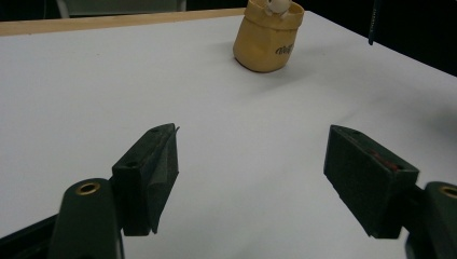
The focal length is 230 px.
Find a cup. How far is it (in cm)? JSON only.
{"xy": [266, 41], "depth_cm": 29.1}
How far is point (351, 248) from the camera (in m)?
0.162
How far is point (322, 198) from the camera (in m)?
0.189
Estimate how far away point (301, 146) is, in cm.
23.0
